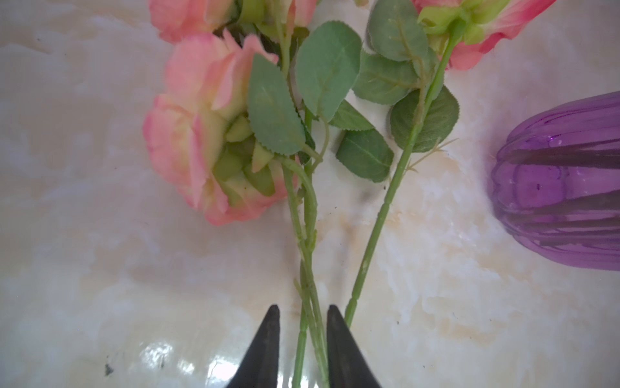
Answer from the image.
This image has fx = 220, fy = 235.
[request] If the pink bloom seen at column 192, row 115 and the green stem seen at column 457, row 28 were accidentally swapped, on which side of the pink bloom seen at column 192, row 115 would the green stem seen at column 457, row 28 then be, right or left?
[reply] Left.
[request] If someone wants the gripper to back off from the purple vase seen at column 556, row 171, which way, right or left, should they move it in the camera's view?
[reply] Left.
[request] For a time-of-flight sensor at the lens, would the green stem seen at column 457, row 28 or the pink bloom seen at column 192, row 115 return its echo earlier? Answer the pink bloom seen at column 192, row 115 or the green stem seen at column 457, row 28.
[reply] The pink bloom.
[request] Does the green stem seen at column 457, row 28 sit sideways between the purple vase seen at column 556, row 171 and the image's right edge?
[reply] No.
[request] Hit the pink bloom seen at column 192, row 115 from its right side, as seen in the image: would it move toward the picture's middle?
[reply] No.
